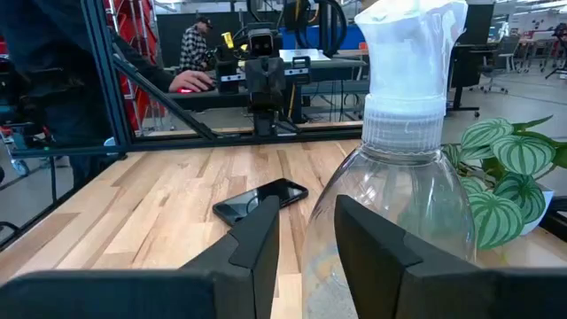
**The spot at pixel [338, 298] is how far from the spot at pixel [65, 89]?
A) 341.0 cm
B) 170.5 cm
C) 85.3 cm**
C

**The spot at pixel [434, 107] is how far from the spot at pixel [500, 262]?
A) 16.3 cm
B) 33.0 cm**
B

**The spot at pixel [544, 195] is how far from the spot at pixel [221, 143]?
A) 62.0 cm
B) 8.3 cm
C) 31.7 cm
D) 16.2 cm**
A

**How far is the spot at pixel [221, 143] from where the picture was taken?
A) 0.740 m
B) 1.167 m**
A

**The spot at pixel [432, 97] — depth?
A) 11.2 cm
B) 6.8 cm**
A

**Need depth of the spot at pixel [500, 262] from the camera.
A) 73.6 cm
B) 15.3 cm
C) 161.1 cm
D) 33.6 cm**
D

